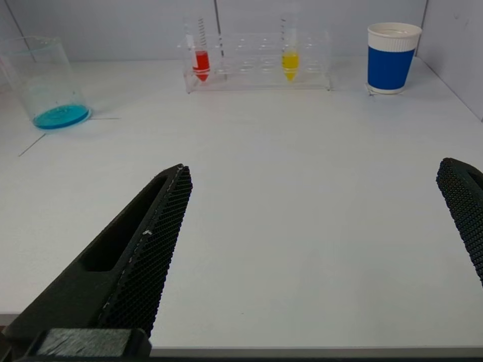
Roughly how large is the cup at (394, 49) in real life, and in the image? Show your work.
Real span ≈ 11.2 cm
Edges: (394, 22), (394, 93)
Span in pixels = 93 - 22 = 71 px
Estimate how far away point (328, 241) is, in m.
0.271
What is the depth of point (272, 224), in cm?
28.9
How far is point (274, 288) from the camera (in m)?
0.236
